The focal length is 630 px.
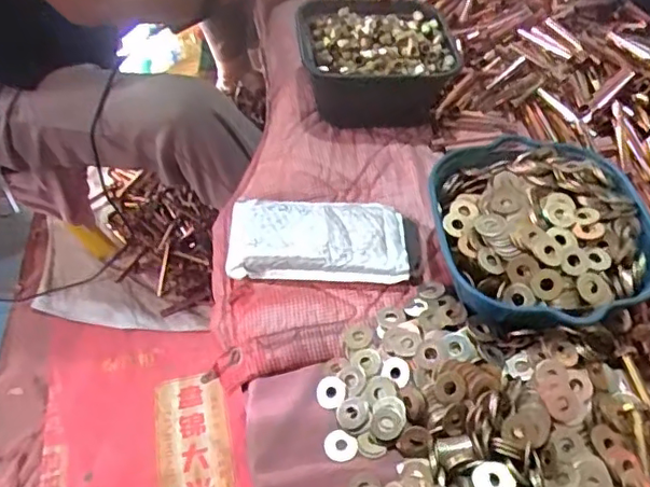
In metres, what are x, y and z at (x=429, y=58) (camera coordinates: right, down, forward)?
(0.112, -0.198, 0.678)

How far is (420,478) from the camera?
0.45 meters

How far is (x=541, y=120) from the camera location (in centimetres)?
73.5

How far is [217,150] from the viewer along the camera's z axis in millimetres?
804

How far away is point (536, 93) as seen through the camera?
2.385ft

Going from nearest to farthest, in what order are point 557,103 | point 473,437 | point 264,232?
point 473,437, point 264,232, point 557,103

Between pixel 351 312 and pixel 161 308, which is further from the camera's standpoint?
pixel 161 308

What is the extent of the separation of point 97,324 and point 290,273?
0.63m

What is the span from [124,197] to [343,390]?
33.00 inches

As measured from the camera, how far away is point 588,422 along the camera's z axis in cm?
47.2

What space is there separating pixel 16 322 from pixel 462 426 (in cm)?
85.3

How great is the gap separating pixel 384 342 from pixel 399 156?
232 mm

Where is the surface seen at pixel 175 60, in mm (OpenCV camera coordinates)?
(-336, -410, 1411)

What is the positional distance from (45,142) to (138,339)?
0.36 meters

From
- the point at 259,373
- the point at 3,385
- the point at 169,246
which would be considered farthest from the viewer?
the point at 169,246

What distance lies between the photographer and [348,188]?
63.8 centimetres

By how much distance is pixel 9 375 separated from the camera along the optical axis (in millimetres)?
1008

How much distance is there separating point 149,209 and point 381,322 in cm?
71.0

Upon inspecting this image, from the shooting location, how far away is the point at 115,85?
80.6 cm

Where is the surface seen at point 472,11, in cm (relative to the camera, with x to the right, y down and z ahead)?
(19.6, -30.8, 84.0)

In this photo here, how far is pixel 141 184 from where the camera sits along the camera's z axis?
3.860 ft

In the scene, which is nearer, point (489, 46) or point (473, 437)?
point (473, 437)

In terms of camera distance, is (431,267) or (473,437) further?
(431,267)
